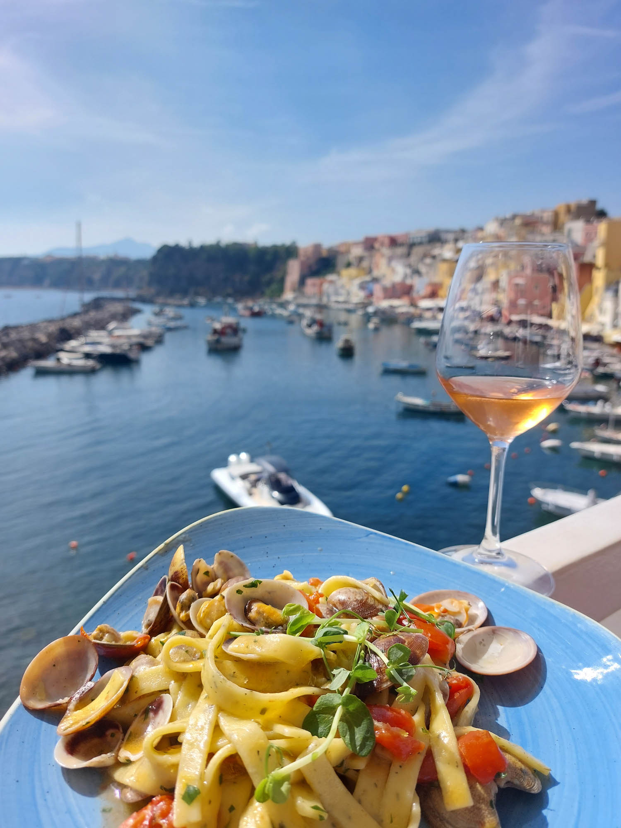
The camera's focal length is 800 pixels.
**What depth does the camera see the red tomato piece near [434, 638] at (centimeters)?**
37.2cm

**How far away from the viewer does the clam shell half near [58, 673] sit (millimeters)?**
367mm

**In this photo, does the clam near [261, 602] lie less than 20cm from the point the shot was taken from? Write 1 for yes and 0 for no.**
0

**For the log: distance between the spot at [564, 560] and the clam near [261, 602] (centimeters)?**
21.1cm

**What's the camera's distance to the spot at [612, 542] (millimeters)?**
522mm

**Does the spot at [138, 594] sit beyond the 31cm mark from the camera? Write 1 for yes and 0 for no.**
1

